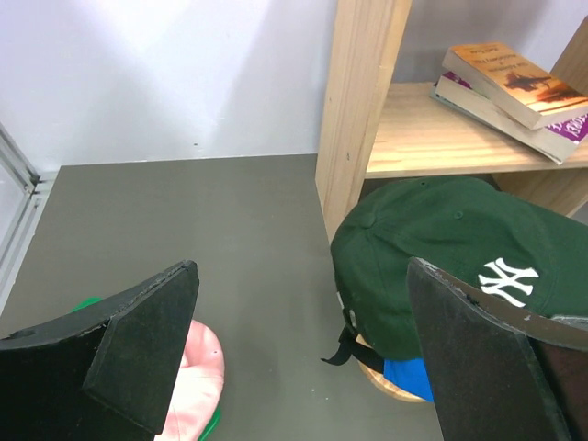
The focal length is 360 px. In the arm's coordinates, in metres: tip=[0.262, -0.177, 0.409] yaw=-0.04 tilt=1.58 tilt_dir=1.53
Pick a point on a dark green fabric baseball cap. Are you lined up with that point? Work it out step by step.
Dark green fabric baseball cap: pixel (509, 247)
Going straight down, the gripper lands at: (279, 438)
Gap right in the image ≈ 0.169 m
Gap up in the image ≈ 0.083 m
Image right, in the arm's axes = (cos(yaw), sin(yaw)) = (cos(-0.04), sin(-0.04)) = (0.999, -0.040)
Image up, in the arm's axes = (-sin(yaw), cos(yaw)) = (0.040, 0.999)
Move = gap right × image right + gap up × image up = 0.169 × (0.999, -0.040) + 0.083 × (0.040, 0.999) = (0.172, 0.076) m
Goal = tip + move = (0.262, -0.177) + (0.172, 0.076) = (0.434, -0.101) m
Distance to move = √(0.172² + 0.076²) = 0.188 m
Lined up (within 0.02 m)? 0.188 ≥ 0.02, so no
